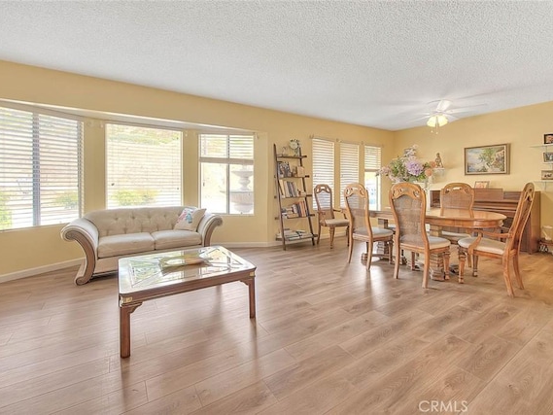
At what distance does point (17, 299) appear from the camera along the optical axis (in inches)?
109

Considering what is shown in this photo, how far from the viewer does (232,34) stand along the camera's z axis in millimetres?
2538

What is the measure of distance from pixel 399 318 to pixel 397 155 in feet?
18.2

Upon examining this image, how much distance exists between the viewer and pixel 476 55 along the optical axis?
277 centimetres

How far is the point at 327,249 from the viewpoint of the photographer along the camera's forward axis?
4778 mm

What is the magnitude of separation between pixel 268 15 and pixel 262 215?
11.0 feet

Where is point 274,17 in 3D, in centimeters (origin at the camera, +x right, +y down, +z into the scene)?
(-1, -164, 227)

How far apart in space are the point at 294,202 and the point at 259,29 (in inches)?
131

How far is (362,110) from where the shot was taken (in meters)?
4.92

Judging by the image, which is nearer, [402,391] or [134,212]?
[402,391]

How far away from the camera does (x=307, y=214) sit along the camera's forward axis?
17.0ft

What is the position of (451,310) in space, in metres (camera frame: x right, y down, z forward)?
(1.58, 0.93, 2.29)

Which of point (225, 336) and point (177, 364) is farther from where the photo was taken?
point (225, 336)

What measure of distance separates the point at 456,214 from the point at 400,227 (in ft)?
2.25

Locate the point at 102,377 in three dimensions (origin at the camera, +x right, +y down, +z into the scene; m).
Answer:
(-1.02, 1.00, 1.60)

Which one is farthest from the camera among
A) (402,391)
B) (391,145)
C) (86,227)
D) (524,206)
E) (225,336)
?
(391,145)

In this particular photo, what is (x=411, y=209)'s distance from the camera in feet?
9.54

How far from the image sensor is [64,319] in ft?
7.67

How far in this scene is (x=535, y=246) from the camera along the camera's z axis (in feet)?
13.8

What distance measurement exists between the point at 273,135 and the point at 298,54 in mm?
2206

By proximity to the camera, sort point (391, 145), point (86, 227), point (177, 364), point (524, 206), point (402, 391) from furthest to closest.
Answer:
point (391, 145)
point (86, 227)
point (524, 206)
point (177, 364)
point (402, 391)

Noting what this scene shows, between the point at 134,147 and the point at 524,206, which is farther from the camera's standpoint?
the point at 134,147

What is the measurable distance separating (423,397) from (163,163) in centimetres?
453
